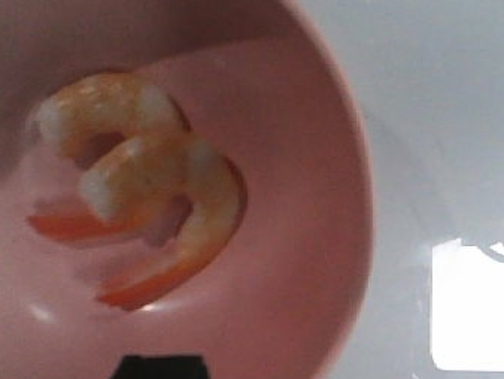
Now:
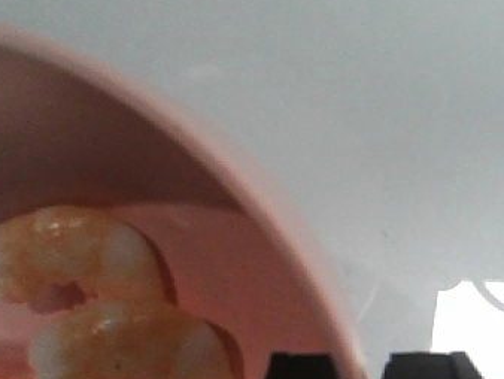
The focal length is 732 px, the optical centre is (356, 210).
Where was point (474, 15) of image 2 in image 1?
out of view
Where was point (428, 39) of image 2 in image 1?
out of view
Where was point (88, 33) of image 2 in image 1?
out of view
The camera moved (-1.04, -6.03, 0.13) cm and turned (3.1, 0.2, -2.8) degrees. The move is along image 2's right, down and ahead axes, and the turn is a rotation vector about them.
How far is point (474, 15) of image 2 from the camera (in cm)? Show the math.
Same point in image 1: out of view, so can't triangulate
Estimated depth ≈ 20.5 cm
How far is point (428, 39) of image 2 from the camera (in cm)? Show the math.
Same point in image 1: out of view, so can't triangulate
Estimated depth ≈ 20.6 cm
